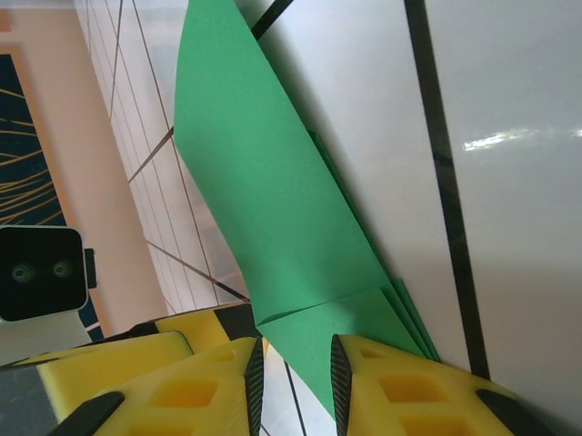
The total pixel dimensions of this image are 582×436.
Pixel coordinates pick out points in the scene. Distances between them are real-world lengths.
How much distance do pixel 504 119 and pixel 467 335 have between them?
1.58 inches

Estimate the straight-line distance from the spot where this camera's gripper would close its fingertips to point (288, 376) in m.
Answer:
0.078

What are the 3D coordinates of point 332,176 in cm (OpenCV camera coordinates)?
(1.0, -1.1, 8.8)

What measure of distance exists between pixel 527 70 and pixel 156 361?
0.113 meters

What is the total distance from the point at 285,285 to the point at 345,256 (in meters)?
0.038

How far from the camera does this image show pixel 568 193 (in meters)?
0.047

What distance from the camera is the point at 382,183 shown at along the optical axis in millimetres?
76

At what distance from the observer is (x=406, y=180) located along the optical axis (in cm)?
7.0

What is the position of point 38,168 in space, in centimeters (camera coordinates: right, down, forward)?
(-40.7, -8.6, 57.4)

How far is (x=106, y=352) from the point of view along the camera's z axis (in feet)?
0.341

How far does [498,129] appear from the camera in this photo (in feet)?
0.172

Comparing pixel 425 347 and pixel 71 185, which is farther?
pixel 71 185

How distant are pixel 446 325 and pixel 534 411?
1.9cm

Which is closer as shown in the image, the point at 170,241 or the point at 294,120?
the point at 294,120

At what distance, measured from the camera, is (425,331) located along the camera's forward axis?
77 mm

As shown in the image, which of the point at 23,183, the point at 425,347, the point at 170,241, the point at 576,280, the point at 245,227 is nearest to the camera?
the point at 576,280

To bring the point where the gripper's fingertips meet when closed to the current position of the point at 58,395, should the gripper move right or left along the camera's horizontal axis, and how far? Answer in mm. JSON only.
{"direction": "left", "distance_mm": 65}

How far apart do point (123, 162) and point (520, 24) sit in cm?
61.2

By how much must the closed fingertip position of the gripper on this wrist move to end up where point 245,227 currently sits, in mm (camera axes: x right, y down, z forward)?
(-19, -32, 45)

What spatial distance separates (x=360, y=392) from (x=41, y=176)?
2.188ft

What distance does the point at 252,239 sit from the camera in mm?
136

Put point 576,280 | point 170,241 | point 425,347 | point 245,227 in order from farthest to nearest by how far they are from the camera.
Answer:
point 170,241
point 245,227
point 425,347
point 576,280

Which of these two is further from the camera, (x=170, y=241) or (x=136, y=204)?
(x=136, y=204)

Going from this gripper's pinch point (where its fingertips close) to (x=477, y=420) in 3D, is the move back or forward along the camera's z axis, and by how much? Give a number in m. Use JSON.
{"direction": "back", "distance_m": 0.038}

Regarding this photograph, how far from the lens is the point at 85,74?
591 millimetres

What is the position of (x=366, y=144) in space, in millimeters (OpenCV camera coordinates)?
(16, -17, 77)

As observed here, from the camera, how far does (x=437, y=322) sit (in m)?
0.074
